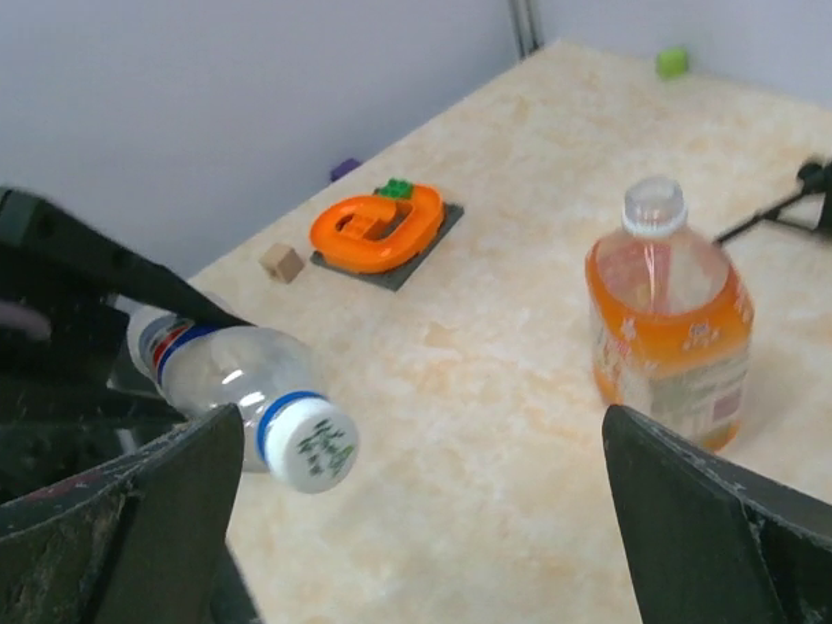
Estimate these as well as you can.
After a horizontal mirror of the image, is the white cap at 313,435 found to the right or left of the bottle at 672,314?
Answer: right
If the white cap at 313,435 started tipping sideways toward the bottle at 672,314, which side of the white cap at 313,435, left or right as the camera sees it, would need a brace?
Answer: right
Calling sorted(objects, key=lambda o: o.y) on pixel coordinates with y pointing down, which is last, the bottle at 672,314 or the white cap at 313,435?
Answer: the white cap
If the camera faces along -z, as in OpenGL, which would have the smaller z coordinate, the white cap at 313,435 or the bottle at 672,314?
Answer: the bottle
